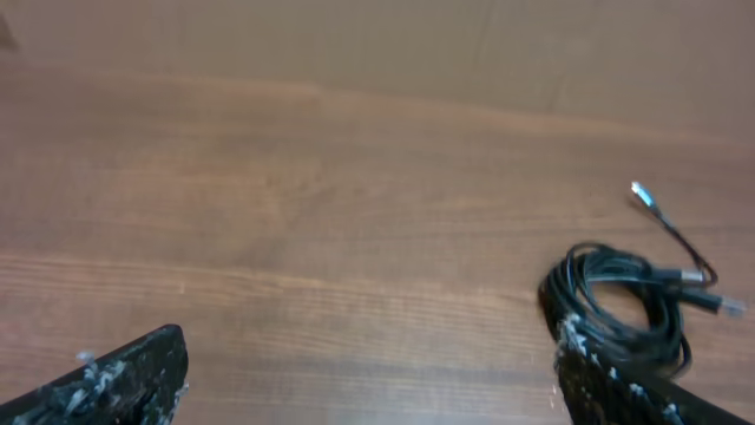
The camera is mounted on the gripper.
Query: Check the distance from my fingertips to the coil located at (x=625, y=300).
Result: 31.8 cm away.
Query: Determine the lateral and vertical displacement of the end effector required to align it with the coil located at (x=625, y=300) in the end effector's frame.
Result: Shift 21.3 cm to the right and 13.9 cm down.
